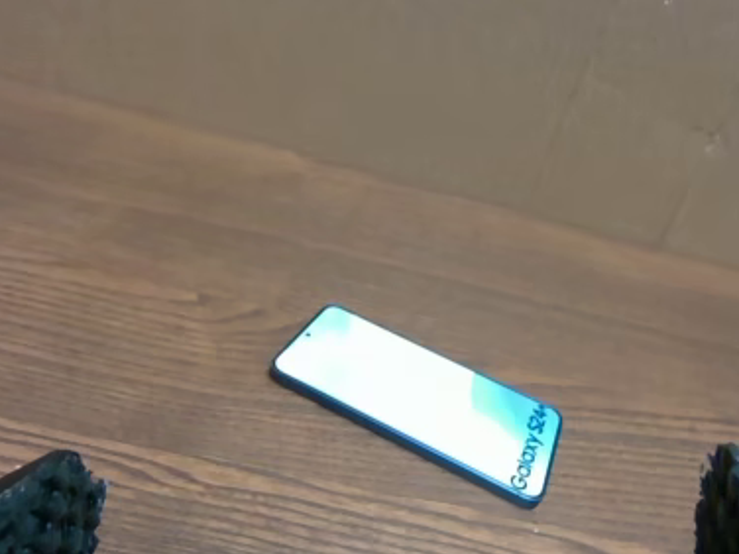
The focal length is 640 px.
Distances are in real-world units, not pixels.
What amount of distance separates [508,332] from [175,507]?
252 mm

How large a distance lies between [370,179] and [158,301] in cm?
27.6

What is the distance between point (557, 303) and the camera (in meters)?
0.495

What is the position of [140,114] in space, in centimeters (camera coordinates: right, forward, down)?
(-21.3, 60.3, -15.1)

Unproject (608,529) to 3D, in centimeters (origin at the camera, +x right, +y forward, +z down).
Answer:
(12.1, 31.8, 12.8)

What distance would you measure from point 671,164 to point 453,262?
0.260 metres

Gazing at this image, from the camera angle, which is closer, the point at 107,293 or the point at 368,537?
the point at 368,537

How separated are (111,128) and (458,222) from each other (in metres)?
0.316

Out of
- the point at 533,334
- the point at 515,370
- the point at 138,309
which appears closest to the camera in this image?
the point at 138,309

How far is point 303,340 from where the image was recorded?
37.1 centimetres

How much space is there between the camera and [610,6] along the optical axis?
53.0 centimetres

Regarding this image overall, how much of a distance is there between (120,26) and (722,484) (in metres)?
0.607

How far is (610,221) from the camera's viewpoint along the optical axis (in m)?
0.633

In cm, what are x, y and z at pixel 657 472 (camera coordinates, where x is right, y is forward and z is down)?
(16.6, 36.0, 11.3)

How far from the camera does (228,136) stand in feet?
1.997

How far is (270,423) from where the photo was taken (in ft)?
1.071

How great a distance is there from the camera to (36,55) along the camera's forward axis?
0.591 metres

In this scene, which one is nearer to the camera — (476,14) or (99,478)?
(99,478)

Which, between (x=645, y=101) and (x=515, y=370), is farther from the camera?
(x=645, y=101)

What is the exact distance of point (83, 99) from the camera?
0.602 metres

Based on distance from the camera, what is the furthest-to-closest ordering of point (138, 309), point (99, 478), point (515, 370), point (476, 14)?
point (476, 14) > point (515, 370) > point (138, 309) > point (99, 478)

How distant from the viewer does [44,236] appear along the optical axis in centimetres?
41.2

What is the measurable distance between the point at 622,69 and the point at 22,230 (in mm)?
493
